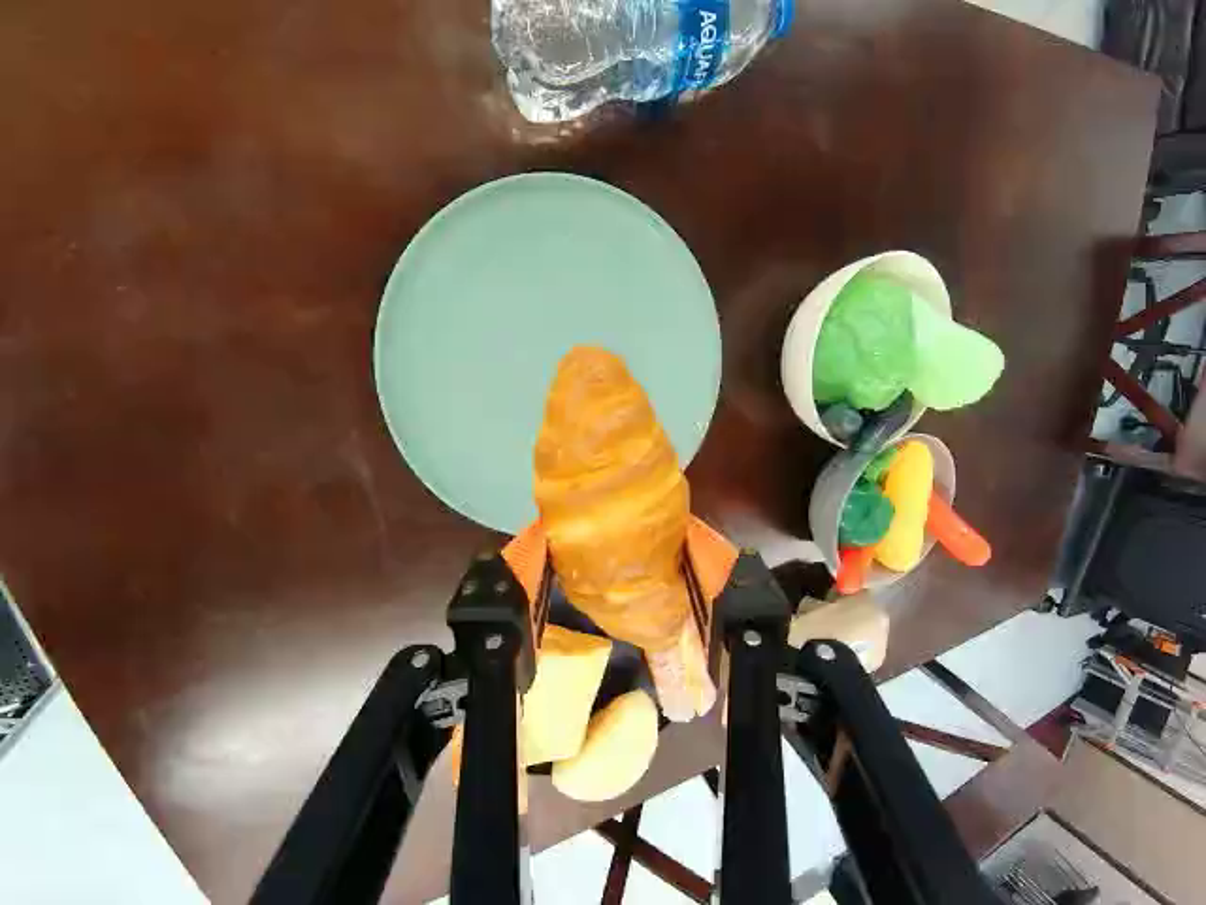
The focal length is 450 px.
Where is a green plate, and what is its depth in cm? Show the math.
Position in the image: (537, 264)
Opposite edges: (382, 405), (704, 277)
Span in the image = √((704 - 382)² + (405 - 277)²) = 347 px
Physical span ≈ 24.5 cm
Depth = focal length × physical span / span in the image = 450 × 24.5 / 347 = 31.8 cm
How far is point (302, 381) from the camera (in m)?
0.277
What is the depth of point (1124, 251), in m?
0.590
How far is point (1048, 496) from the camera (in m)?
0.682
